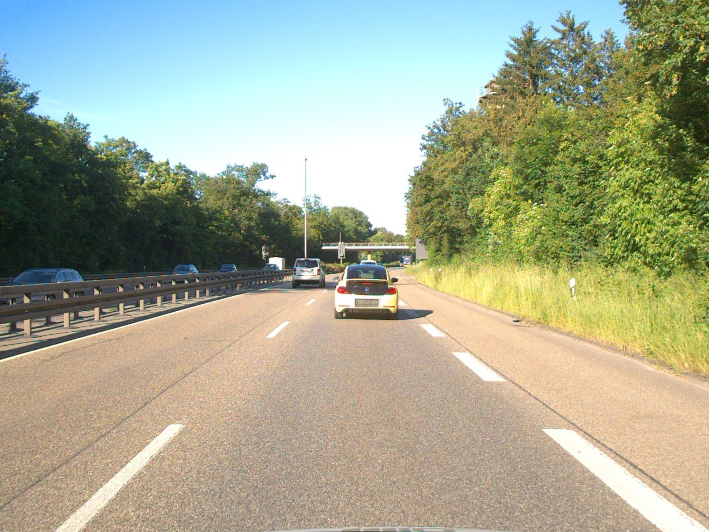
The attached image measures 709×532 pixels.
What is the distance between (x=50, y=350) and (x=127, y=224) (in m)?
61.7

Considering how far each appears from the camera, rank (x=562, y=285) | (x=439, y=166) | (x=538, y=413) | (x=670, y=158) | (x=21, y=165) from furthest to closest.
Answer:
(x=439, y=166)
(x=21, y=165)
(x=670, y=158)
(x=562, y=285)
(x=538, y=413)

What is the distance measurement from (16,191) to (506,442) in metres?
40.7

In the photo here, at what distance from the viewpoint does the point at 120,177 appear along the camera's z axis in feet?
203

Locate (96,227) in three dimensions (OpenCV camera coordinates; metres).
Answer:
(-22.01, -3.11, 61.26)

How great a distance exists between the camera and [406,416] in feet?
23.6

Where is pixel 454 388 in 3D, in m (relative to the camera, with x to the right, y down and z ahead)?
(1.24, 1.43, 8.80)

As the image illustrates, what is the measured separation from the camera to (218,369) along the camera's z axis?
10.2 metres

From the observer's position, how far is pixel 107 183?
6275cm

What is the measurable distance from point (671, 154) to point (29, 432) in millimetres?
16997

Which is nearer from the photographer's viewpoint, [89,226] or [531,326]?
[531,326]

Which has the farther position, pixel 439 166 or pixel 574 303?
pixel 439 166

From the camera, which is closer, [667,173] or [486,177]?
[667,173]

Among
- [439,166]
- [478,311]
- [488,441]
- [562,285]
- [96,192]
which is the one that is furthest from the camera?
[96,192]

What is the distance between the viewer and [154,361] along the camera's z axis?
35.4 feet

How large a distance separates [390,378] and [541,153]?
2454 centimetres

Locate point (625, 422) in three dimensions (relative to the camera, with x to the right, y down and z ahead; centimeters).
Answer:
(268, 148, 706)

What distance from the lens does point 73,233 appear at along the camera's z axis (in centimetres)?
5749

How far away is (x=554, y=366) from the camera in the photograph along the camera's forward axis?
35.8ft

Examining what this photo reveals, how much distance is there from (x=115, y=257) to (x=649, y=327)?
6238cm

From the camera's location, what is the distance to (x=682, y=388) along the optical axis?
9.10 metres

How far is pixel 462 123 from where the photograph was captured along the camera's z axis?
53.5m

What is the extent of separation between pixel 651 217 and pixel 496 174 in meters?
25.3
